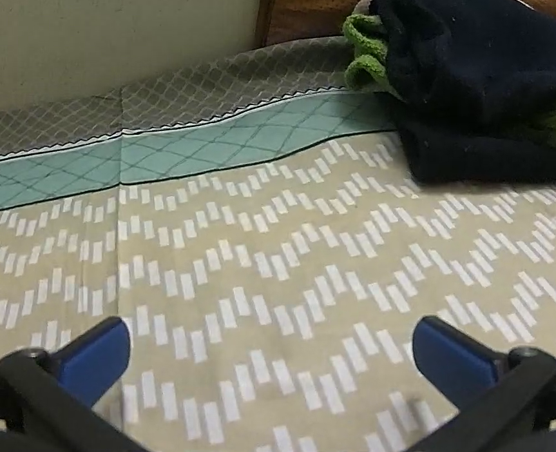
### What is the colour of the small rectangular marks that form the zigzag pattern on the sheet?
The small rectangular marks are white.

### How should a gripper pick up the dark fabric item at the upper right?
It should pinch a raised fold of the fabric and lift slowly, so as not to drag the sheet beneath it.

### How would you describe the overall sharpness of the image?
Slightly soft and grainy

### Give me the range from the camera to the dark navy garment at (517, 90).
Roughly 25.6 centimeters.

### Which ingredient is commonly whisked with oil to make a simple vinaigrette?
Vinegar

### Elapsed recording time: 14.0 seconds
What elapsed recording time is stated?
The stated elapsed recording time is 14.0 seconds.

